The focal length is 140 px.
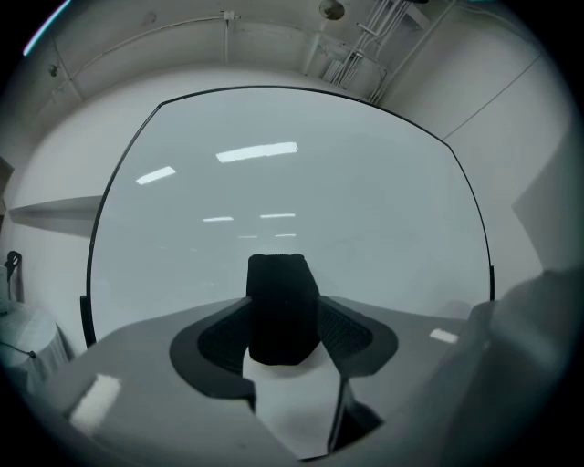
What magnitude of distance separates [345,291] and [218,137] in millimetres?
331

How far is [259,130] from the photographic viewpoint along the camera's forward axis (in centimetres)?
22.0

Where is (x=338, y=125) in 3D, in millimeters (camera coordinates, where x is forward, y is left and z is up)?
(250, -105, 234)

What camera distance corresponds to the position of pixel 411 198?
0.22 meters

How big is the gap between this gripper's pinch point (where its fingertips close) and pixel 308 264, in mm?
60

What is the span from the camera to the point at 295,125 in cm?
23.3

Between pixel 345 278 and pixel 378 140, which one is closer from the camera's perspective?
pixel 345 278

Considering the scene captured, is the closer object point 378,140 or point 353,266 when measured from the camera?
point 353,266

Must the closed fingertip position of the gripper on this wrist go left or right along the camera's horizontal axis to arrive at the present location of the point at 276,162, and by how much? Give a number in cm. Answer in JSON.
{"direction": "left", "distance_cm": 3.2}

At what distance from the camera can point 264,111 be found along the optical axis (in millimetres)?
238

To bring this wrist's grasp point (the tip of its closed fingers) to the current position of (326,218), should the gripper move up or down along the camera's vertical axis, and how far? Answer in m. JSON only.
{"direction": "up", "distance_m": 0.071}

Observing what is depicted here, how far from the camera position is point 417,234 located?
19.9cm

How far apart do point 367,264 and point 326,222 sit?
3.30 inches

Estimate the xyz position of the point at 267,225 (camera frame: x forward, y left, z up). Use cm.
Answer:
(17.5, 3.0, 0.7)

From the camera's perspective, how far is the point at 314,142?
224 mm

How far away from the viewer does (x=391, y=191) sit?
0.708 feet

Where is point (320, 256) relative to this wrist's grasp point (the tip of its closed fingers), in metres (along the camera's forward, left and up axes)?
(0.061, -0.030, 0.021)

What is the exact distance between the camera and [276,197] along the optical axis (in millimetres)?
186

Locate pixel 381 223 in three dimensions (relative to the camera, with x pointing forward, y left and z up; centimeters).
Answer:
(19.5, -14.3, 1.2)

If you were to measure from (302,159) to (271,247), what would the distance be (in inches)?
5.95

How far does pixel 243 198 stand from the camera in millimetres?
181

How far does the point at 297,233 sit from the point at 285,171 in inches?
3.89

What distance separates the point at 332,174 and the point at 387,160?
0.499 feet

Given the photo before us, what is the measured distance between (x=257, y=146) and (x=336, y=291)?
25.2 cm
